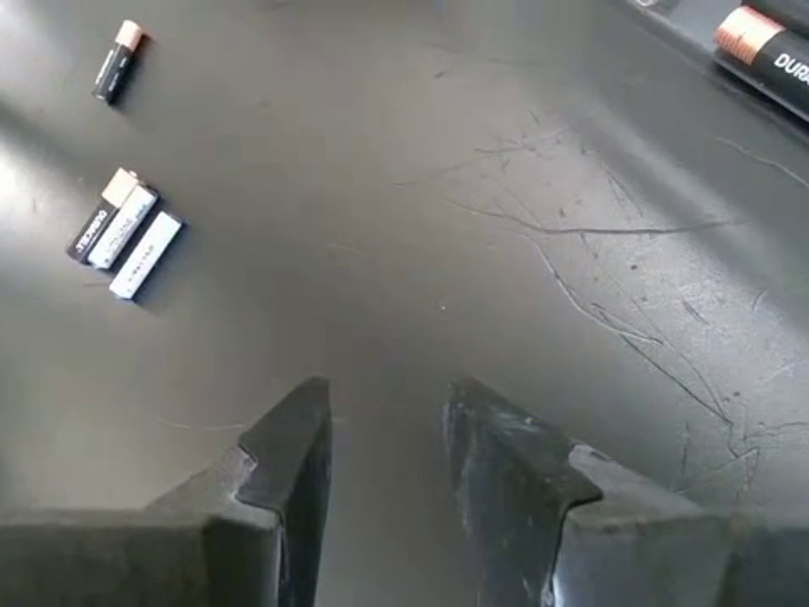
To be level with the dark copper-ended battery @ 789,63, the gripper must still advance 2.2 in.
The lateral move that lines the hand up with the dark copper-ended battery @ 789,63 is 4.3 in to the right.
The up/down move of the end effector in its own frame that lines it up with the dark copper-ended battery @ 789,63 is 2.6 in up.
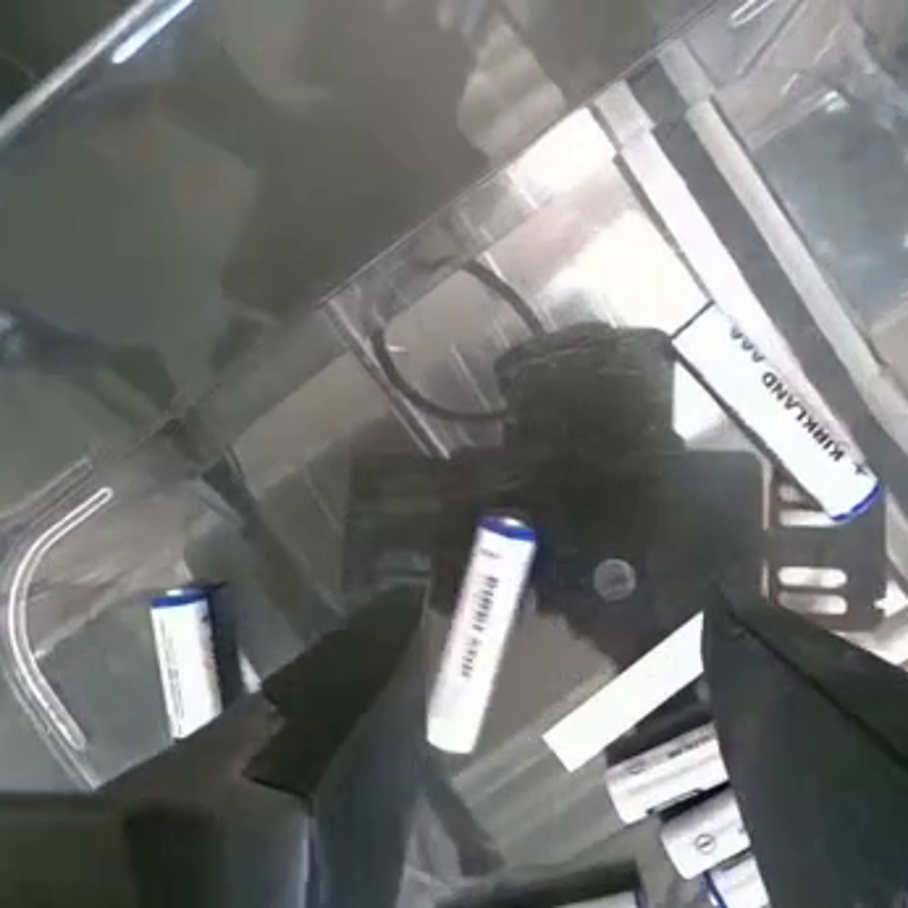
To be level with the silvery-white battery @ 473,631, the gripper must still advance 1.8 in.
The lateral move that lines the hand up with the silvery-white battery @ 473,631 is 0.4 in to the left.
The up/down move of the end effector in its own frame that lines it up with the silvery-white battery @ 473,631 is 1.1 in down.
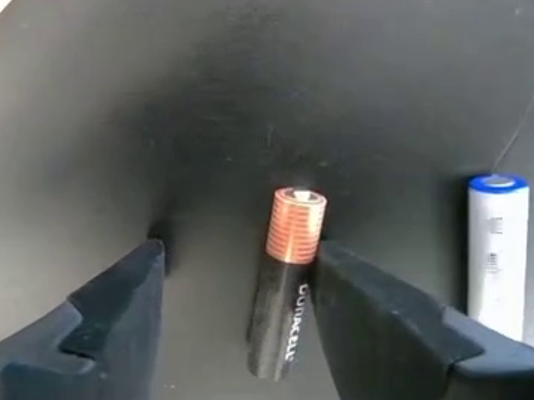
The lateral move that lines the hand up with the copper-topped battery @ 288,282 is 0.4 in to the right.
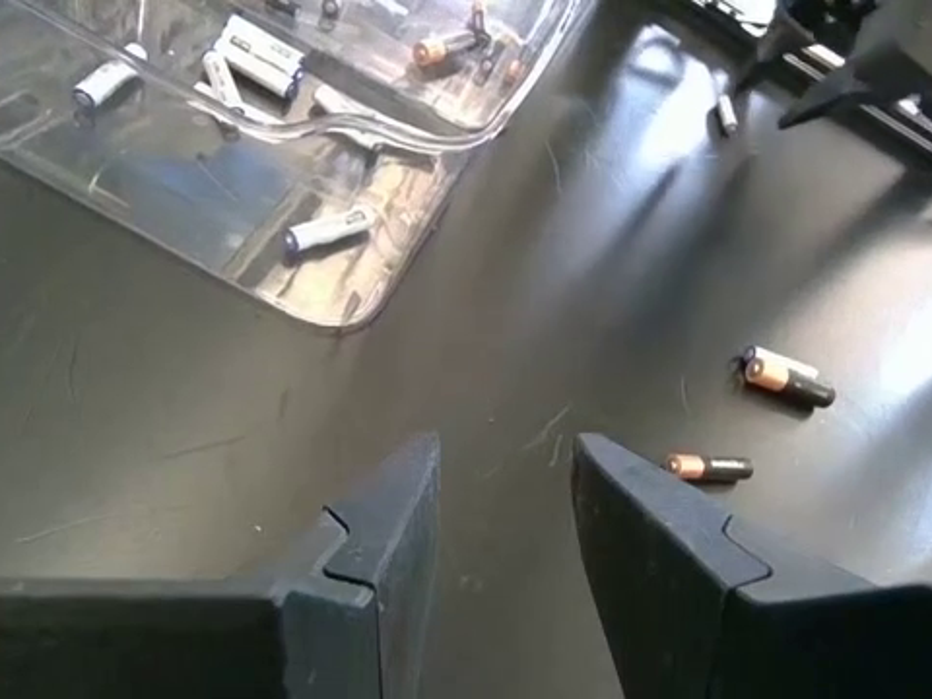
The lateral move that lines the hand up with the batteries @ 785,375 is 6.4 in to the right.
